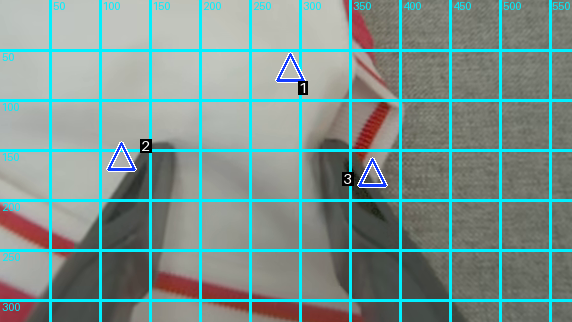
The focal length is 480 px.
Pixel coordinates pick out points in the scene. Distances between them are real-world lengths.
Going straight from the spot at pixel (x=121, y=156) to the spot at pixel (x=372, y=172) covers 6 centimeters.
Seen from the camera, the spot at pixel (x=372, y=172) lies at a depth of 11 centimeters.
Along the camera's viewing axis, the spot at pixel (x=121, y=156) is 10 centimeters out.
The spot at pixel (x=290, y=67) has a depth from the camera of 10 centimeters.
